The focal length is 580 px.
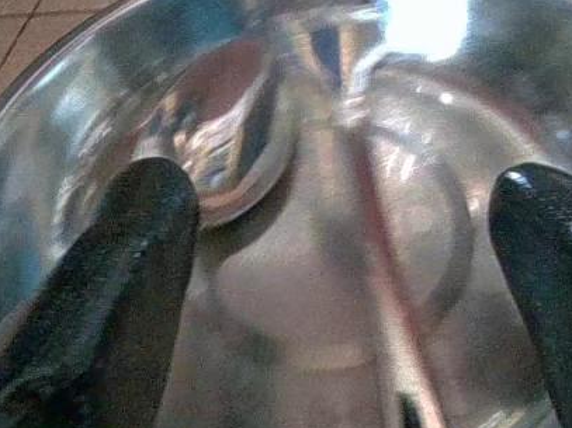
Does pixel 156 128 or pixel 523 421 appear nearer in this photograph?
pixel 523 421

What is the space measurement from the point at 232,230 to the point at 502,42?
0.089 meters

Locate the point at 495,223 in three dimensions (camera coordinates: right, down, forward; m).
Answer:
(0.037, 0.002, 0.100)

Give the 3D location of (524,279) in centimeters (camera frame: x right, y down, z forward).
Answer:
(3.8, 1.1, 9.0)

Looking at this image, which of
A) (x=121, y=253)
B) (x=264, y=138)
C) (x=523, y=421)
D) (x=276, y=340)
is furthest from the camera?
(x=264, y=138)

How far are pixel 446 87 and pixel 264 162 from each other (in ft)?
0.184

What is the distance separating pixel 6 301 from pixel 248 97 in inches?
3.00

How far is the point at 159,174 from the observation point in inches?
3.73

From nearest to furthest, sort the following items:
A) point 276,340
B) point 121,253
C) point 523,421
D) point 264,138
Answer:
point 121,253, point 523,421, point 276,340, point 264,138

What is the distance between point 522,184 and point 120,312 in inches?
2.48

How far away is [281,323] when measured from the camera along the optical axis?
0.439 feet

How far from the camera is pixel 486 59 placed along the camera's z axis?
0.504 feet

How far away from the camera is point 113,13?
0.523ft

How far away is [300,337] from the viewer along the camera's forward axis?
0.431 ft

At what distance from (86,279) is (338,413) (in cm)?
7.0

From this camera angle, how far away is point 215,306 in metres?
0.139

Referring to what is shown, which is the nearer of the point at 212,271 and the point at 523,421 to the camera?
the point at 523,421

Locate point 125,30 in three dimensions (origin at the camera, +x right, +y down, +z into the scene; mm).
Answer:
(-45, -52, 160)

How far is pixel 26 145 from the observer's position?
14.3 cm

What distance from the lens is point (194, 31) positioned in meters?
0.165

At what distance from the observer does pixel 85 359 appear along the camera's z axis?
0.198 ft

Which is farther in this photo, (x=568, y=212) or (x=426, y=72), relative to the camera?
(x=426, y=72)

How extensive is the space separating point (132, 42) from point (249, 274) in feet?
0.246
